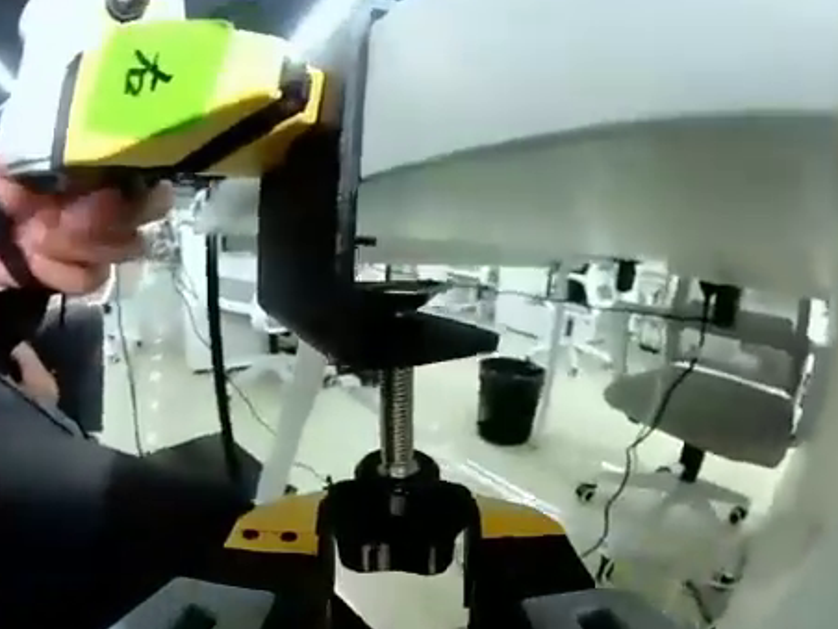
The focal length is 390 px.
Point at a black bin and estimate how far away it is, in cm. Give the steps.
Position in the image: (508, 385)
Edges: (478, 399), (536, 403)
Size in the image = √((536 − 478)² + (403 − 399)²) = 58 px
Real size ≈ 20.5 cm
Depth = focal length × real size / size in the image = 390 × 20.5 / 58 = 137.8 cm
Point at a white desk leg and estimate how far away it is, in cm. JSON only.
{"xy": [306, 381], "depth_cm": 68.6}
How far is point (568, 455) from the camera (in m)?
1.212
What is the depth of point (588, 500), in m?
0.946
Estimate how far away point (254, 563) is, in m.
0.064
